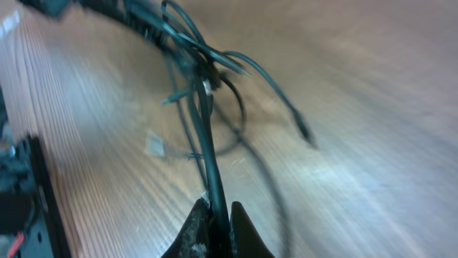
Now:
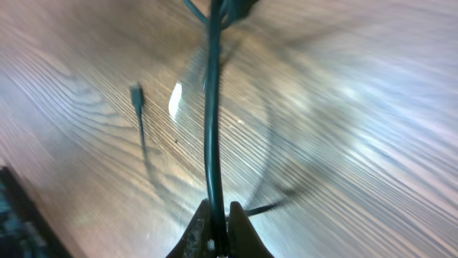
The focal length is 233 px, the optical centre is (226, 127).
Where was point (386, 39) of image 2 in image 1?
[356, 136]
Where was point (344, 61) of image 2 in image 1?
[325, 141]
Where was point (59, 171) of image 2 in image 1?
[83, 153]
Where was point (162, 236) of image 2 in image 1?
[150, 232]
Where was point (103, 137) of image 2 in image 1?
[130, 139]
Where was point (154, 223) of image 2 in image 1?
[147, 219]
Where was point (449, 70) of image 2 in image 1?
[389, 170]
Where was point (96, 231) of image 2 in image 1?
[94, 211]
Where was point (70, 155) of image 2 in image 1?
[97, 143]
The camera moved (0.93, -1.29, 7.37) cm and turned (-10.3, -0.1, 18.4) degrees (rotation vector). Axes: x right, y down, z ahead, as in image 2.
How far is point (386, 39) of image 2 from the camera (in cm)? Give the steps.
Same point in image 1: (356, 136)
Lens distortion: small
With the camera's turn undone = (356, 136) rotated by (10.3, 0.1, -18.4) degrees = (349, 52)
Parallax in x = 349 - 386 = -37 px
Pixels from centre = 349 - 226 = 123 px
Depth = (focal length * move right - pixels from centre * move ahead) / parallax = (233 * 0.93 - 123 * 7.37) / (-37) = (216.69 - 906.51) / (-37) = -689.82 / (-37) = 18.6 cm
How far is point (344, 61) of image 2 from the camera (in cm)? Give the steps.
Same point in image 1: (325, 141)
Lens distortion: small
With the camera's turn undone = (325, 141) rotated by (10.3, 0.1, -18.4) degrees = (320, 67)
Parallax in x = 320 - 344 = -24 px
Pixels from centre = 320 - 226 = 94 px
Depth = (focal length * move right - pixels from centre * move ahead) / parallax = (233 * 0.93 - 94 * 7.37) / (-24) = (216.69 - 692.78) / (-24) = -476.09 / (-24) = 19.8 cm
